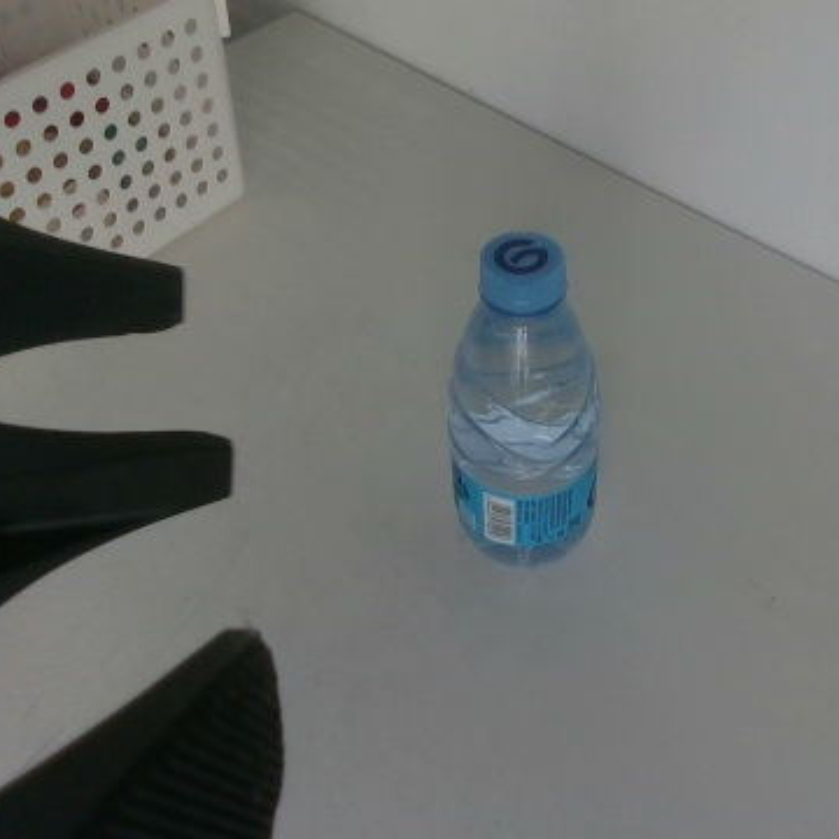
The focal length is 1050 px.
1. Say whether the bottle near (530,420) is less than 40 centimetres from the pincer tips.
yes
